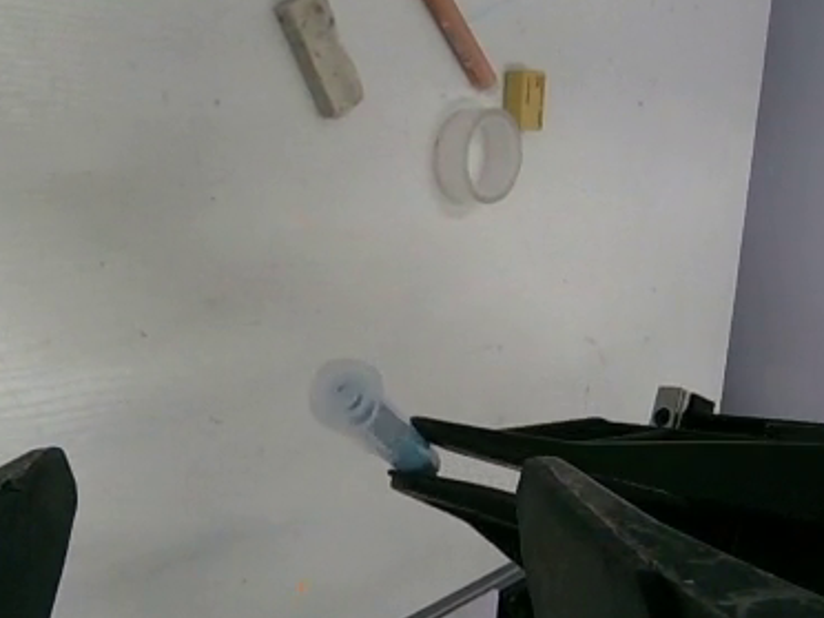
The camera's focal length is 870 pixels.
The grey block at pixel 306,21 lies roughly 11 in from the fingertips.
